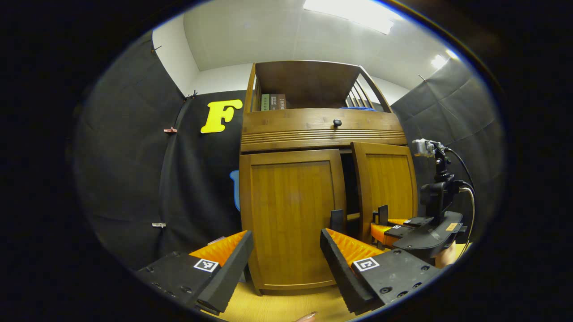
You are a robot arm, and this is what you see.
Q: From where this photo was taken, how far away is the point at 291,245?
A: Along the camera's viewing axis, the point at 291,245 is 322 mm out.
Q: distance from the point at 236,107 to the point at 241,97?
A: The actual distance between the point at 236,107 and the point at 241,97 is close to 126 mm.
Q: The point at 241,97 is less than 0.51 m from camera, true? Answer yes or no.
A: No.
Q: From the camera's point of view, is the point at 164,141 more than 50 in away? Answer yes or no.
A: No.
